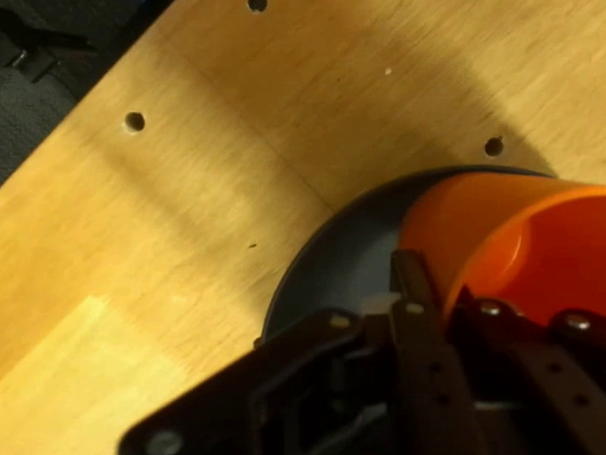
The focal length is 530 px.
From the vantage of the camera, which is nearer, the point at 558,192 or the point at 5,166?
the point at 558,192

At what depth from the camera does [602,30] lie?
239mm

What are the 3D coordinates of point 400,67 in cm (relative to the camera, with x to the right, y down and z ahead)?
(4.6, -7.5, 24.6)

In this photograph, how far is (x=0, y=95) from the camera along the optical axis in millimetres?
1037

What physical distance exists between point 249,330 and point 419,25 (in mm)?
175

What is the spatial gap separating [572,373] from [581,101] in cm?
19.7

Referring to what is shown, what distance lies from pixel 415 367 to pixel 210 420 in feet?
0.123

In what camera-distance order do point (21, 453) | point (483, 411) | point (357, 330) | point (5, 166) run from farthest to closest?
point (5, 166), point (21, 453), point (357, 330), point (483, 411)

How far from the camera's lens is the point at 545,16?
238 mm

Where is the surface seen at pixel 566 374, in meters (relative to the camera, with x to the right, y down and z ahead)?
(0.047, 0.027, 0.093)

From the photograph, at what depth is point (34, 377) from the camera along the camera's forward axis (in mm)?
297

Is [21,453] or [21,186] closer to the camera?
[21,186]

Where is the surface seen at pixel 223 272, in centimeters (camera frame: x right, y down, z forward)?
(-4.1, 2.4, 27.7)

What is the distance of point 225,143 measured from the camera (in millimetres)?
258

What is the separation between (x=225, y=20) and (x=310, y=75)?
45 mm

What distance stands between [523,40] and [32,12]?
99.2 cm

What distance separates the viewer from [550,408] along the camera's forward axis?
8.5 cm

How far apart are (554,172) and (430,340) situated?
0.188 metres

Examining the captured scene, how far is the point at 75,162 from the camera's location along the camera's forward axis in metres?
0.262

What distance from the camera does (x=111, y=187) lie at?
26.5 centimetres

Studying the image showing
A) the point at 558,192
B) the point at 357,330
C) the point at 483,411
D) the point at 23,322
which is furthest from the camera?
the point at 23,322

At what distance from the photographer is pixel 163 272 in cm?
27.8

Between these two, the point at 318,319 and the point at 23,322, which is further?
the point at 23,322
